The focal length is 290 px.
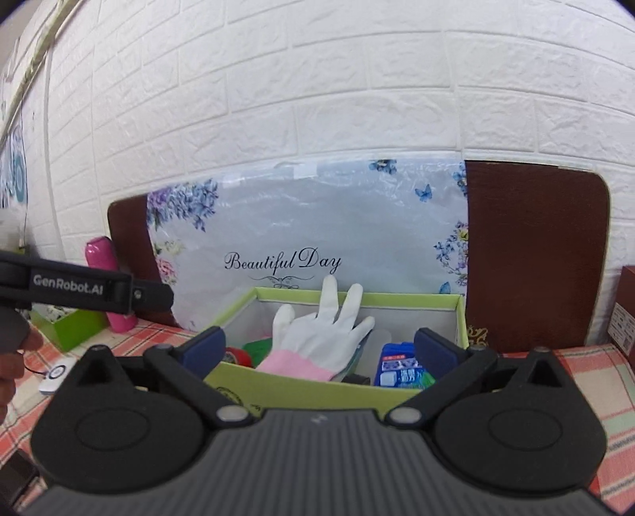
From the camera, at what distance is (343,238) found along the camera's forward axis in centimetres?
35.1

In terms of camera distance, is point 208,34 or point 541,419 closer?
point 541,419

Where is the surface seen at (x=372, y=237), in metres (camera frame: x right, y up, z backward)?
(0.063, 0.023, -0.340)

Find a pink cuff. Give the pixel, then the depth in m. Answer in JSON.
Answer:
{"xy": [295, 366], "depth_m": 0.280}

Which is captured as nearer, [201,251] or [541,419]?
[541,419]

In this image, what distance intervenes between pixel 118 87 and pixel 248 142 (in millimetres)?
357

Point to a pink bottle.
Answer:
(104, 262)

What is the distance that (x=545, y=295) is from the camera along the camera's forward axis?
28.8cm

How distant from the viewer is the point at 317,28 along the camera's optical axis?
11.66 inches

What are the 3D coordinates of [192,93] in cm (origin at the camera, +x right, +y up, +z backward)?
(-19.4, 25.2, -37.7)

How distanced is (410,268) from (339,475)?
1.033ft

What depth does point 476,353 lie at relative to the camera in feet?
0.271

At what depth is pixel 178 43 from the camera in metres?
0.354

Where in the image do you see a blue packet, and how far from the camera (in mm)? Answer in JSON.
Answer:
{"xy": [401, 369], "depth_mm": 223}

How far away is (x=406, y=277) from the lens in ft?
1.116

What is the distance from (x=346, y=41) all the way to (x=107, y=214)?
0.554 meters

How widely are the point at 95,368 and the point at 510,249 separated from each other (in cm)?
37.1

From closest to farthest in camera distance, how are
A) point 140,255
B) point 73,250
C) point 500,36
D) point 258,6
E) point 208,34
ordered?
point 500,36 < point 258,6 < point 208,34 < point 140,255 < point 73,250

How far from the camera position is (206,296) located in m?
0.452

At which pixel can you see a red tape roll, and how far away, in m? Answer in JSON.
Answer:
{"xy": [237, 355], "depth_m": 0.319}

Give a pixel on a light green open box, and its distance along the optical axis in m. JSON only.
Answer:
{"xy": [460, 318], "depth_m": 0.276}

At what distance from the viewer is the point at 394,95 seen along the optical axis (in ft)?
0.991
